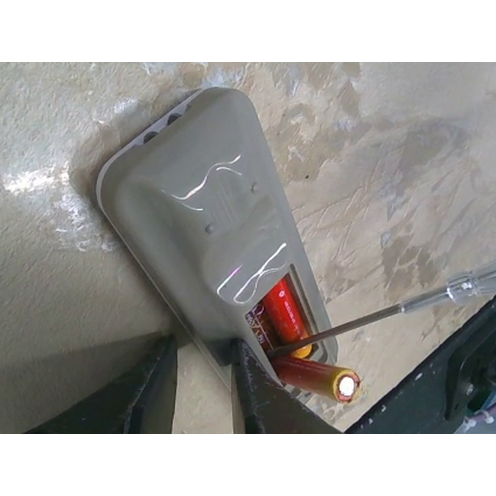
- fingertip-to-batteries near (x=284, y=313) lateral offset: right: 2.8 cm
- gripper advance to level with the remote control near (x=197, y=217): 0.8 cm
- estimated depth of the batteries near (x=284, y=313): 15.8 cm
